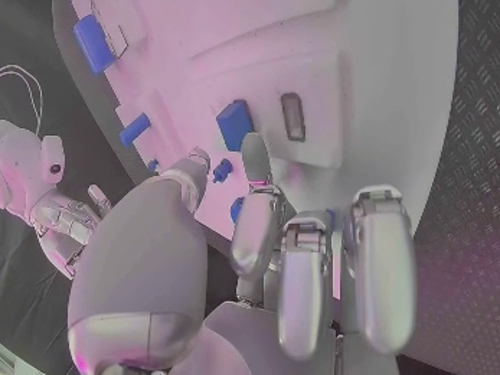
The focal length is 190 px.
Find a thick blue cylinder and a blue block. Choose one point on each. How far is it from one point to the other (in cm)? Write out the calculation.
Thick blue cylinder: at (141, 123), depth ≈ 20.8 cm
Blue block: at (235, 120), depth ≈ 11.3 cm
Gap in the image plane ≈ 11.2 cm
Depth gap = 20.8 - 11.3 = 9.5 cm
Total distance = √(gap in the image plane² + depth gap²) = √(11.2² + 9.5²) = 14.7 cm
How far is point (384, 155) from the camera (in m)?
0.083
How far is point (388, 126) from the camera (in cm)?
7.3
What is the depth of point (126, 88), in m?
0.236
